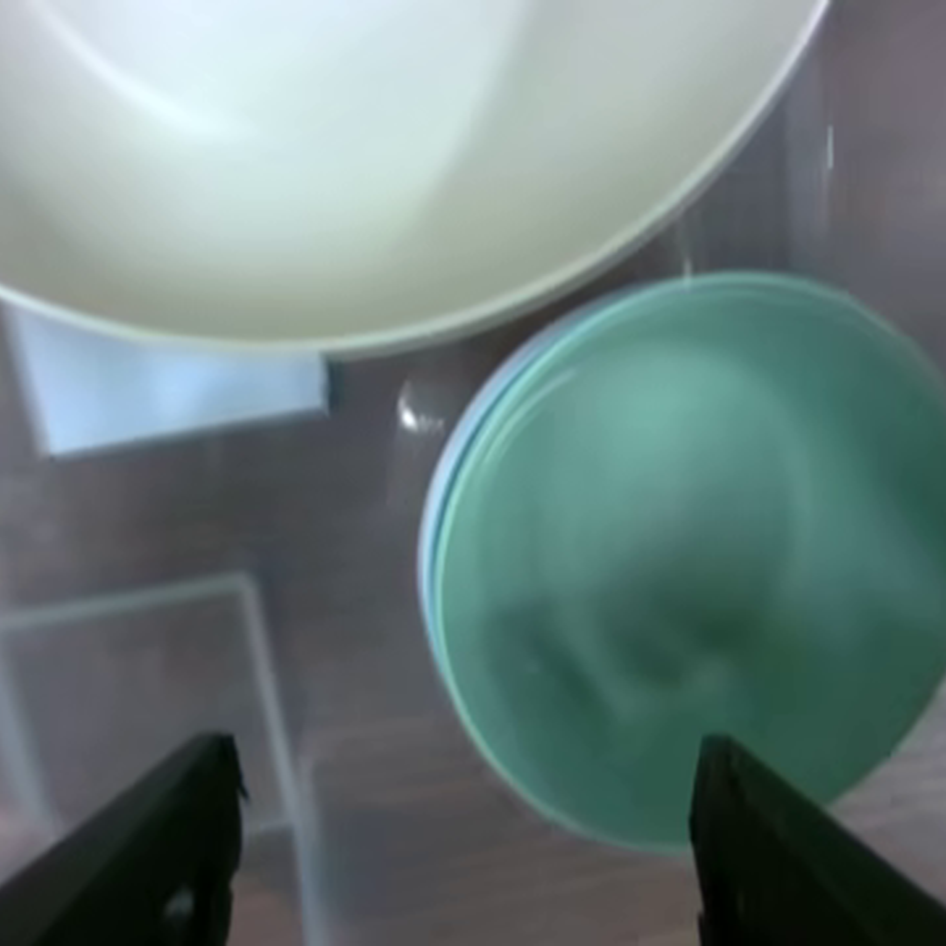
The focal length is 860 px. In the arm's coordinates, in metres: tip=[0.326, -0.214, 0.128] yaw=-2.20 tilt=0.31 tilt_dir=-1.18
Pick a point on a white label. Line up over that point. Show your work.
White label: pixel (169, 395)
Going straight down, the gripper lands at: (383, 504)
Error right in the picture ≈ -0.054 m
Error up in the picture ≈ 0.030 m
Picture right, in the arm's axes = (cos(yaw), sin(yaw)) = (cos(-2.20), sin(-2.20)) = (-0.589, -0.808)
Picture up, in the arm's axes = (-sin(yaw), cos(yaw)) = (0.808, -0.589)
Move = error right × picture right + error up × picture up = -0.054 × (-0.589, -0.808) + 0.030 × (0.808, -0.589) = (0.056, 0.026) m
Target = tip + move = (0.326, -0.214) + (0.056, 0.026) = (0.382, -0.188) m
Length of the move = √(0.056² + 0.026²) = 0.062 m
Lined up already (within 0.02 m)? 0.062 ≥ 0.02, so no
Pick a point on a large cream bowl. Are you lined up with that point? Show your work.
Large cream bowl: pixel (235, 158)
Going straight down, the gripper lands at: (383, 504)
Error right in the picture ≈ -0.033 m
Error up in the picture ≈ 0.083 m
Picture right, in the arm's axes = (cos(yaw), sin(yaw)) = (cos(-2.20), sin(-2.20)) = (-0.589, -0.808)
Picture up, in the arm's axes = (-sin(yaw), cos(yaw)) = (0.808, -0.589)
Move = error right × picture right + error up × picture up = -0.033 × (-0.589, -0.808) + 0.083 × (0.808, -0.589) = (0.087, -0.022) m
Target = tip + move = (0.326, -0.214) + (0.087, -0.022) = (0.413, -0.236) m
Length of the move = √(0.087² + (-0.022)²) = 0.090 m
Lined up (within 0.02 m)? 0.090 ≥ 0.02, so no
